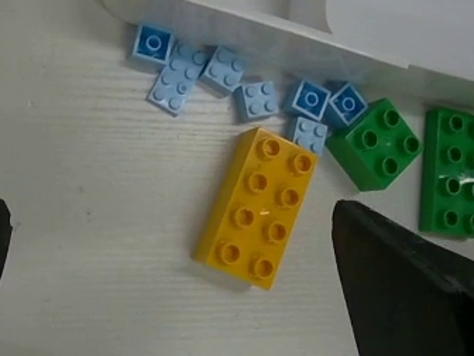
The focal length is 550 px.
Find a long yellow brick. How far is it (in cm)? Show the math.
Position in the image: (256, 208)
Endpoints: (230, 274), (283, 138)
Size in pixels = √((283 - 230)² + (274 - 138)²) = 146 px
Actual size ≈ 6.2 cm
Depth = focal length · actual size / size in pixels = 550 · 6.2 / 146 = 23.4 cm
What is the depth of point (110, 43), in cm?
24.5
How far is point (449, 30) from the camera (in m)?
0.30
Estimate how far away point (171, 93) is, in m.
0.25
